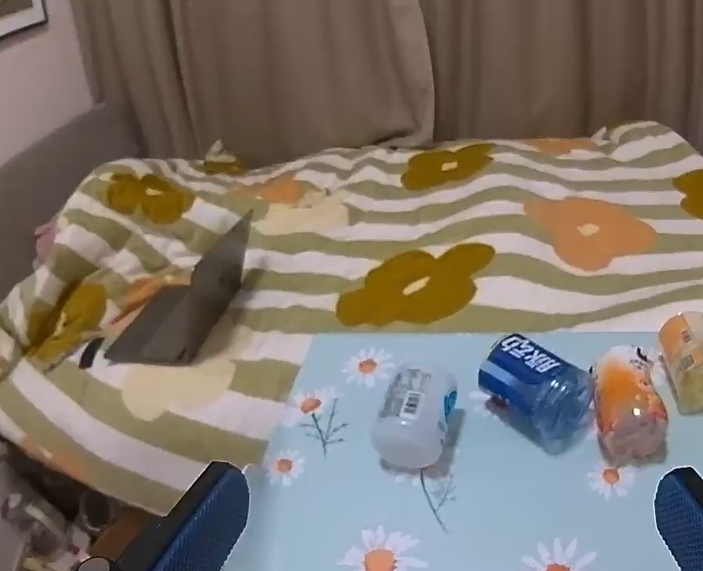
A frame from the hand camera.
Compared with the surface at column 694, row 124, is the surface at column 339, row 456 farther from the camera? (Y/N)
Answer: N.
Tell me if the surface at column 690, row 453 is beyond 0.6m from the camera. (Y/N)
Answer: N.
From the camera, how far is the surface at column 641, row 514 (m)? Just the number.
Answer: 0.295
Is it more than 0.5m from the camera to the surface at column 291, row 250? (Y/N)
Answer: Y.
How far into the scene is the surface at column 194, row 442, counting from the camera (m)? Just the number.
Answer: 0.772
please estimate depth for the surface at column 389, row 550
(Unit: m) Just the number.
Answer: 0.332
